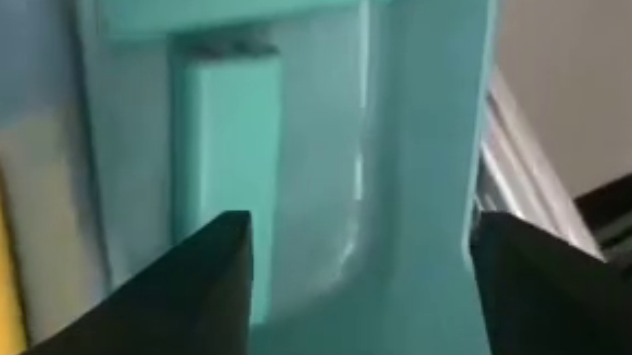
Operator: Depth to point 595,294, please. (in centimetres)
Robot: Judging by eye, point 595,294 is 7.8 cm from the camera.
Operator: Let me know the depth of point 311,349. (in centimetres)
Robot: Point 311,349 is at a depth of 20.5 cm.
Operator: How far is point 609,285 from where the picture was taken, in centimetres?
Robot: Point 609,285 is at a depth of 8.1 cm.
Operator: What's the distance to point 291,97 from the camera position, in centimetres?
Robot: The distance from the camera to point 291,97 comes out to 18.5 cm.
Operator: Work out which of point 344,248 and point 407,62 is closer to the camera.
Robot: Of the two, point 344,248 and point 407,62, the one nearest the camera is point 407,62.
